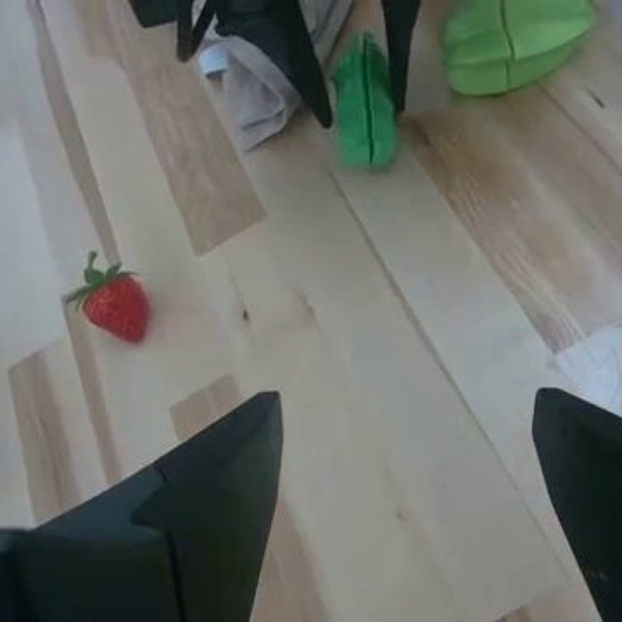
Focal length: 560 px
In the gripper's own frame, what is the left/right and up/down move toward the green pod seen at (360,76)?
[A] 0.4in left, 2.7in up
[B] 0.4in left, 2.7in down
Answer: A
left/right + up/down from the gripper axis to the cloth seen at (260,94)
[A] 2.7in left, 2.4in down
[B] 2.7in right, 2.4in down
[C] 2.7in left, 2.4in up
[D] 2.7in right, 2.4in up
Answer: C
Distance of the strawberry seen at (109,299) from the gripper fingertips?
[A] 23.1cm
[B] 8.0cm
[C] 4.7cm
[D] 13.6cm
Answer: A
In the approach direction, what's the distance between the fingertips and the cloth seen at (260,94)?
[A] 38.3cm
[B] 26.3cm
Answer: B
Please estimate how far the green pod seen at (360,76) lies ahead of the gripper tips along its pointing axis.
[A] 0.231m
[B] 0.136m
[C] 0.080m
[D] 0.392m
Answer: A
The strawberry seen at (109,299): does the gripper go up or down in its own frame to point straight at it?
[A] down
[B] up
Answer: A
